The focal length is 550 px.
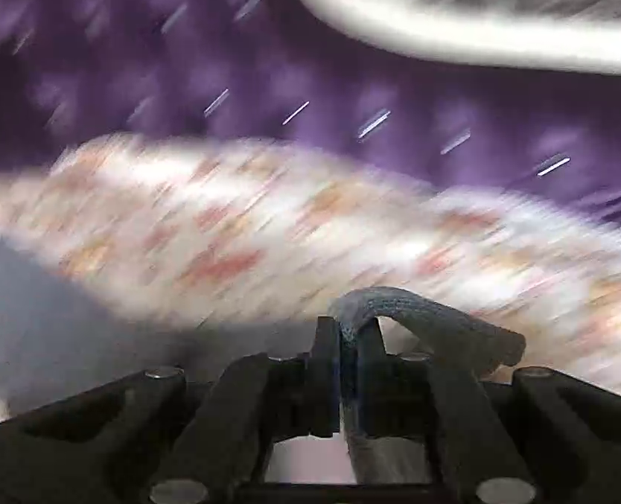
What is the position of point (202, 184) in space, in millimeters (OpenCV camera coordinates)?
(-97, -60, 490)

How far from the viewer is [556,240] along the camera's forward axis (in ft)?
1.32

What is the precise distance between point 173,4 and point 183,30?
0.103ft

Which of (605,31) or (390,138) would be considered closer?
(605,31)

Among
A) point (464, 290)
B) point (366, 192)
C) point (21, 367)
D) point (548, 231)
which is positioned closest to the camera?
point (21, 367)

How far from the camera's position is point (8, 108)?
0.57 metres

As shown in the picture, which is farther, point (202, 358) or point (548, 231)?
point (548, 231)

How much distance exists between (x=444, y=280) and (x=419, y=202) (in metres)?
0.10

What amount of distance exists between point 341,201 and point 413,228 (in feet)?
0.22

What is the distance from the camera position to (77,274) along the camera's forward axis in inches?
15.70

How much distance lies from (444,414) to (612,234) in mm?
396

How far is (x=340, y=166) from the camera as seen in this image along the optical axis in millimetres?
538

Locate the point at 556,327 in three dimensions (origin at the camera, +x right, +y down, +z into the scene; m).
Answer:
(0.158, 0.052, 0.333)

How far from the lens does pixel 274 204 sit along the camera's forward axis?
0.46 m

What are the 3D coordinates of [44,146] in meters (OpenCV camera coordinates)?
(-0.327, -0.122, 0.617)

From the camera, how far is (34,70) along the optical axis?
0.58 meters

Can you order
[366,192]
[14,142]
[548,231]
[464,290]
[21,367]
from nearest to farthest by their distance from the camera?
[21,367] → [464,290] → [548,231] → [366,192] → [14,142]

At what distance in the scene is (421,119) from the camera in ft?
1.62

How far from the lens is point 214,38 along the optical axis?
554mm

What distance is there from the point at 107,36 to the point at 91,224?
9.91 inches

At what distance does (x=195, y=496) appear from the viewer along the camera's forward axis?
0.195 feet

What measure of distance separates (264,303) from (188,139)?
0.29 meters
